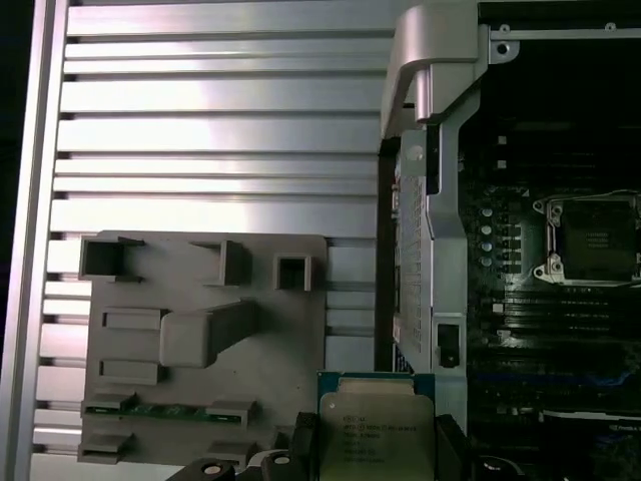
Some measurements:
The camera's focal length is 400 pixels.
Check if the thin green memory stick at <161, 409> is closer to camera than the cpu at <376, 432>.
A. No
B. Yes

A.

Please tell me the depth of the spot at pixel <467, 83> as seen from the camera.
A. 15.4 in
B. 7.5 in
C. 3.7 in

B.

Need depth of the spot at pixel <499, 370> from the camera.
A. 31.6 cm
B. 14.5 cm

A.

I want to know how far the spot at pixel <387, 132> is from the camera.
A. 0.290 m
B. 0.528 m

A.

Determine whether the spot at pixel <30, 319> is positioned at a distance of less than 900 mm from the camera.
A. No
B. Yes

B.

